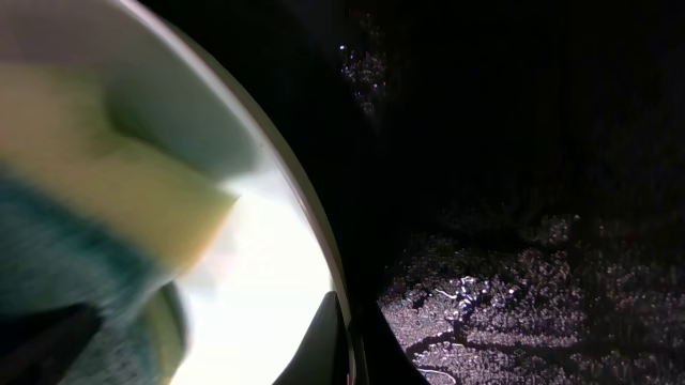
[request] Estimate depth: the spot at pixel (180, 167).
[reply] 0.103 meters
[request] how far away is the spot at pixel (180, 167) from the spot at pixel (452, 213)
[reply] 0.078 meters
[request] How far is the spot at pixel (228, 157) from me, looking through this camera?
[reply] 0.098 meters
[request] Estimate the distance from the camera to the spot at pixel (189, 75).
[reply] 0.091 meters
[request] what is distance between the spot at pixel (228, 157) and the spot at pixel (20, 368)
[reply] 0.069 meters
